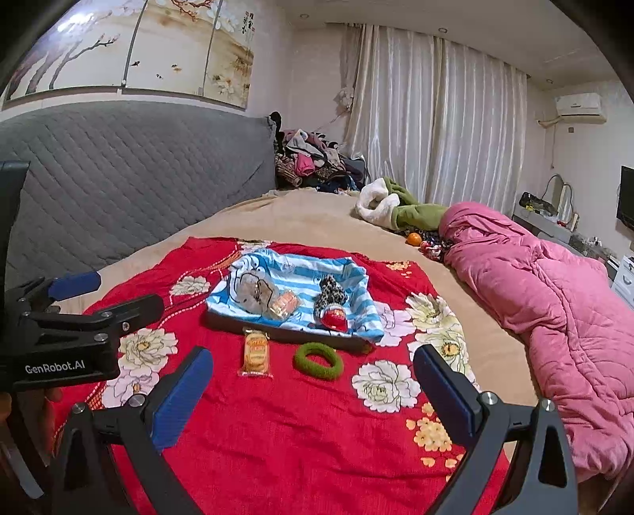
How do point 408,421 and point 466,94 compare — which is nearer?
point 408,421

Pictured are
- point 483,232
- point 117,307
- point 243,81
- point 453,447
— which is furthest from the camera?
point 243,81

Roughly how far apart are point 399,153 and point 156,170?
2.376m

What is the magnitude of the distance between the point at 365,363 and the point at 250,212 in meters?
0.960

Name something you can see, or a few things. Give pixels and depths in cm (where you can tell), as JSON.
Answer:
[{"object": "blue striped cloth", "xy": [305, 265], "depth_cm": 61.2}, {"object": "green ring", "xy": [318, 360]}, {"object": "yellow snack packet", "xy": [257, 352], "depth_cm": 36.7}]

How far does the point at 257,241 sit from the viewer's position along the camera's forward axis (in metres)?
0.797

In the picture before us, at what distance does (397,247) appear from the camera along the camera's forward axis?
933 millimetres

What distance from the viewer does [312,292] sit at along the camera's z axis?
576 mm

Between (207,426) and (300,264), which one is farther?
(300,264)

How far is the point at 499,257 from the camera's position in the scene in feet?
1.993

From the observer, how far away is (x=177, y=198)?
2.935ft

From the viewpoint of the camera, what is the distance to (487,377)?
36.4 cm

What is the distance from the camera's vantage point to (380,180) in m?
1.216

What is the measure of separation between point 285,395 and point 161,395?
282 millimetres

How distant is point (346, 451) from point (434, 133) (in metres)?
2.902

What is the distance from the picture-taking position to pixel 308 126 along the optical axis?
241.8 cm

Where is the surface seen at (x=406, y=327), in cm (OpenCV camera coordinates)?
(19.3, 10.7, 48.2)

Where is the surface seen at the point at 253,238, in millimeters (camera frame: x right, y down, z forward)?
(-219, -139, 849)
